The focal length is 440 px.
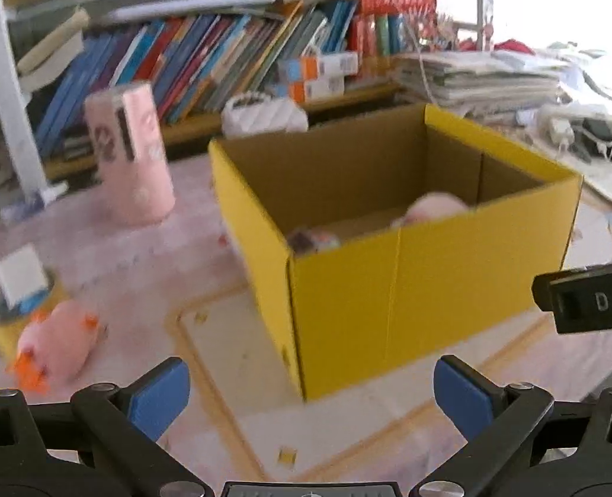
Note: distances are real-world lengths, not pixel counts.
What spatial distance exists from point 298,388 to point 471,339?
0.451 ft

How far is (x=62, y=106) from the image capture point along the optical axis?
0.636m

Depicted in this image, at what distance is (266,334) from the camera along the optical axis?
0.343 m

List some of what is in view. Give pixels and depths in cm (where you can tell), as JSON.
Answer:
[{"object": "small grey toy car", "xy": [312, 240]}, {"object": "pink plush toy", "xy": [431, 207]}, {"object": "white quilted handbag", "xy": [265, 117], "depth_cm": 67.7}, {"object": "bookshelf", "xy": [223, 43], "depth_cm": 71.6}, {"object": "yellow cardboard box", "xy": [431, 298], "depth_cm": 27.5}, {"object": "pink cylinder", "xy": [131, 153], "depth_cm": 46.2}]

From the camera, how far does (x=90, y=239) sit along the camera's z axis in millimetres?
496

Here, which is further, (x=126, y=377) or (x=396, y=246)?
(x=126, y=377)

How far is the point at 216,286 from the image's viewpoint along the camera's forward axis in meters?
0.401

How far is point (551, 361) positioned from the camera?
0.292m

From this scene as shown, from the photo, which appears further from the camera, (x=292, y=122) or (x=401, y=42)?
(x=401, y=42)

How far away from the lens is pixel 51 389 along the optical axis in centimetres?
29.7

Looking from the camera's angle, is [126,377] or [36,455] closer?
[36,455]

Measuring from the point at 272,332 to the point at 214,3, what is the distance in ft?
1.970

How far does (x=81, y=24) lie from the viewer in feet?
1.875

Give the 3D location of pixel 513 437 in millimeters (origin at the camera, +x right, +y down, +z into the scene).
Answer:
(39, 36, 72)

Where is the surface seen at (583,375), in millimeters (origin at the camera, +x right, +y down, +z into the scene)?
(210, 95, 278)

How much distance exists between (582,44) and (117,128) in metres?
1.785

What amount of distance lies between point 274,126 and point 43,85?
1.238 ft

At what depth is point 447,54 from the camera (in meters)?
0.754
